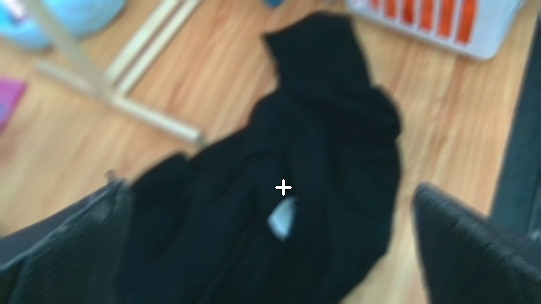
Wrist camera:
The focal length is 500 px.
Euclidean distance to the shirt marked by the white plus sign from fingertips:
29 cm.
